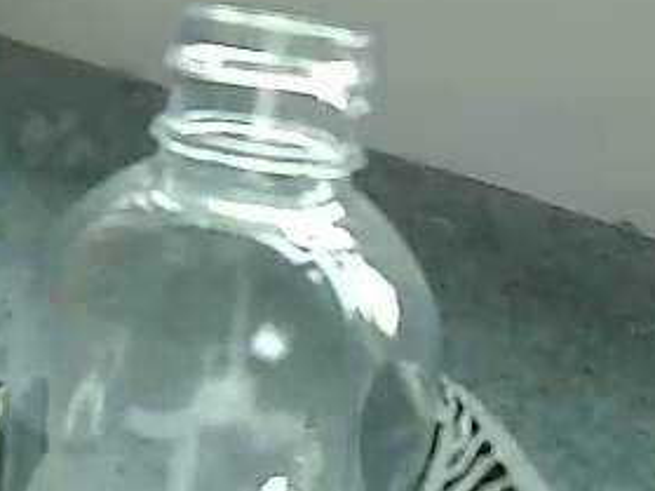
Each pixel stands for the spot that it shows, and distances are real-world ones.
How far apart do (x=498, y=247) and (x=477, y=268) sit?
0.76 inches

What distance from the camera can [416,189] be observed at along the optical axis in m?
0.487

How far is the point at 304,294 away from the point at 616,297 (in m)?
0.359

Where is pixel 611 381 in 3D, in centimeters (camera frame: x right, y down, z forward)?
(10.2, 4.9, 40.4)

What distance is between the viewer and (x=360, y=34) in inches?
19.18

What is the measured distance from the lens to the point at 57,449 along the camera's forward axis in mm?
109

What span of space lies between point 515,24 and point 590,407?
0.167 metres

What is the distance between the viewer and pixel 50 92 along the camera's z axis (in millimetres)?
505

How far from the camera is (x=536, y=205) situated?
0.494 meters

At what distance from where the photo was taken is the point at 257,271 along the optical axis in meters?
0.108

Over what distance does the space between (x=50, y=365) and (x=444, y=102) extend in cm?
39.7

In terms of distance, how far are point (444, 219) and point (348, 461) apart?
363mm

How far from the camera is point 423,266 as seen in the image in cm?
44.1

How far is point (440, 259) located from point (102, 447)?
34.6cm

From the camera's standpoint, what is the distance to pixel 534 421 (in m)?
0.380

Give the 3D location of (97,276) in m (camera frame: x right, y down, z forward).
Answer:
(-0.024, 0.003, 0.110)

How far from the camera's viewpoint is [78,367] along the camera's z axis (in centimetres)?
10.9

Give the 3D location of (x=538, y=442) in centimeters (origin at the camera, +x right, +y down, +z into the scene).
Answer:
(7.0, 6.6, 37.2)
